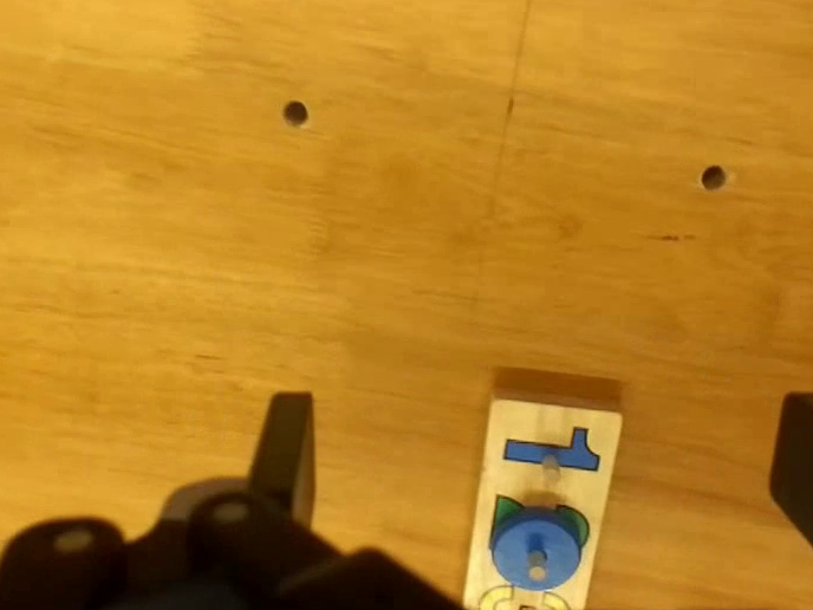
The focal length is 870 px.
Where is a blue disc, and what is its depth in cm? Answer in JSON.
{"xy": [538, 552], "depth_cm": 36.5}
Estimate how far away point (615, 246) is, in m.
0.340
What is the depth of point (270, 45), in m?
0.332
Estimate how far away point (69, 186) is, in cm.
35.8
